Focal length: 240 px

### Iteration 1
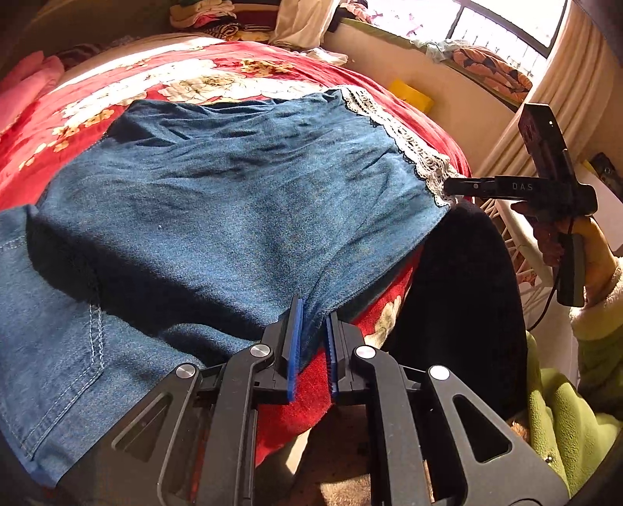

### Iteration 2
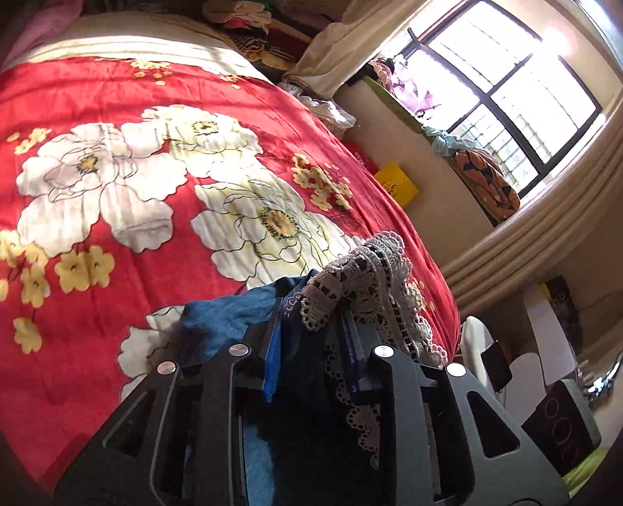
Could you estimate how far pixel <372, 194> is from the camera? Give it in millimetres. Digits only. 409
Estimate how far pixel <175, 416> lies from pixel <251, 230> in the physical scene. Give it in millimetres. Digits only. 170
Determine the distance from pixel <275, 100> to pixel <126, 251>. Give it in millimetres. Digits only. 453
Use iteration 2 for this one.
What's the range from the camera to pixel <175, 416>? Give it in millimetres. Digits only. 49
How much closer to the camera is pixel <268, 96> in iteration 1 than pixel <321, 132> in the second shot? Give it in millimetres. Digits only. 241
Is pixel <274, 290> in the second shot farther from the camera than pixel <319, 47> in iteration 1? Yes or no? No
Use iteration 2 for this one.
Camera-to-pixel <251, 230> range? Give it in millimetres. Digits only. 205
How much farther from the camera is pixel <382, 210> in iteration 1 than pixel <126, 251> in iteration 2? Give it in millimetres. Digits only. 46
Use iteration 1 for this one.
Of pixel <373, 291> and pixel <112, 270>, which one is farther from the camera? pixel <373, 291>
